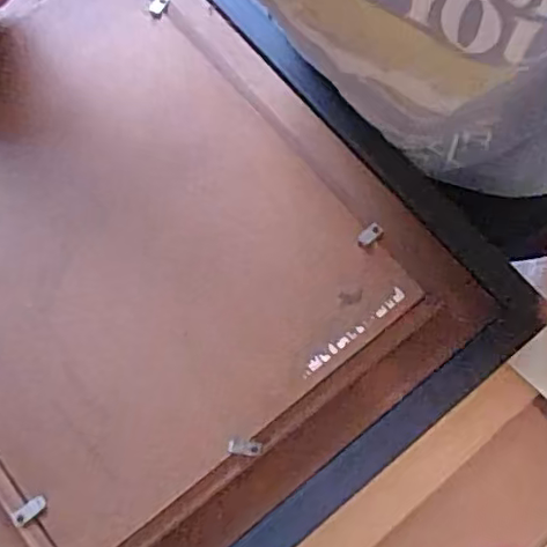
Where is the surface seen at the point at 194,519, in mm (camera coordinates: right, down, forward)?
(-52, 167, 459)

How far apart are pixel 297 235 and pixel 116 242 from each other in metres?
0.138

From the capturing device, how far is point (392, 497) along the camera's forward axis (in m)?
0.476

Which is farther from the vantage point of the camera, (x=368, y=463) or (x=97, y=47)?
(x=97, y=47)

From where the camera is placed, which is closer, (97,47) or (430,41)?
(430,41)

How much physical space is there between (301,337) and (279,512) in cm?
12.3

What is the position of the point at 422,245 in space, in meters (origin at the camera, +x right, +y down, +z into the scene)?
(0.115, -0.021, 0.515)

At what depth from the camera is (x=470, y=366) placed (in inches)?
19.56

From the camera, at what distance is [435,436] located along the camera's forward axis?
48.8 cm

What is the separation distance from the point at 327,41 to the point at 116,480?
0.318 metres

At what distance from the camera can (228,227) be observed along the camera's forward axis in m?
0.524

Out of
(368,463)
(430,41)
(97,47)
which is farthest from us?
(97,47)

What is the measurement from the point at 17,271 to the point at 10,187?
0.240 feet

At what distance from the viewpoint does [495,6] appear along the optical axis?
0.938 ft

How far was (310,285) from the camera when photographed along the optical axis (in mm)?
506

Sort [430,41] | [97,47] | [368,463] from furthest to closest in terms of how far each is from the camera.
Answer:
[97,47] > [368,463] > [430,41]

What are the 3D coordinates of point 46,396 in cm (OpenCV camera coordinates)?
(-15.9, 8.7, 48.8)

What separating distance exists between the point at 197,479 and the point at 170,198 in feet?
0.692

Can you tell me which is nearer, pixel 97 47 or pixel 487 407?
pixel 487 407

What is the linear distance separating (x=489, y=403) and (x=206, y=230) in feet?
0.816

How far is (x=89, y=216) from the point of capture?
1.750 feet

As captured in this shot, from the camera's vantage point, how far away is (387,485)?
47.8 cm

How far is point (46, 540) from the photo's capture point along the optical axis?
0.456 meters
